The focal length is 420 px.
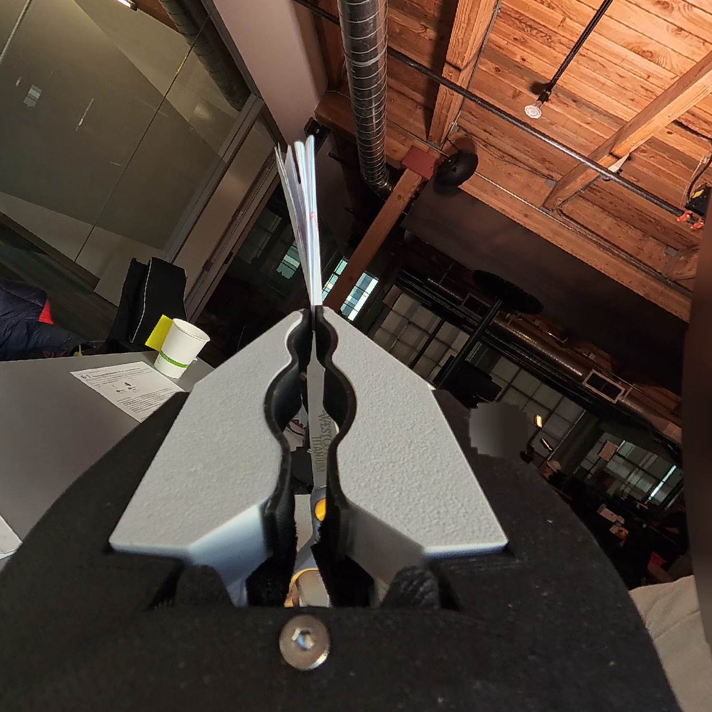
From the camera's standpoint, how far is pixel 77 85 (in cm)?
193.1

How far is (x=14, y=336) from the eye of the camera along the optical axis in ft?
2.737

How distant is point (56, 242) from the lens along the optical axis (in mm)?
2465

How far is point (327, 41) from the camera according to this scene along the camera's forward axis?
357.9 cm

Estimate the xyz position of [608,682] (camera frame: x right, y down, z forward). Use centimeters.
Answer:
(2.9, 3.9, 5.4)

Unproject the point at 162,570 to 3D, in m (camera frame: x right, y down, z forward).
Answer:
(-0.029, 0.032, 0.060)

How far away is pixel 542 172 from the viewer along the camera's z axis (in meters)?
4.166

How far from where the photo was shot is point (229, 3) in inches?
96.39

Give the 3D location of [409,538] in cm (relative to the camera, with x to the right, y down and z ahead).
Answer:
(0.8, 2.8, 6.7)

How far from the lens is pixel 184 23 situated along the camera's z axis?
232.8 cm

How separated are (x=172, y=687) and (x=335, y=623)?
0.019 meters

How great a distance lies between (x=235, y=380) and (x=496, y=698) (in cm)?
7.3

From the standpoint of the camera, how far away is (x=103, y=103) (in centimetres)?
212.2

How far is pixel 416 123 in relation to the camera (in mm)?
4255
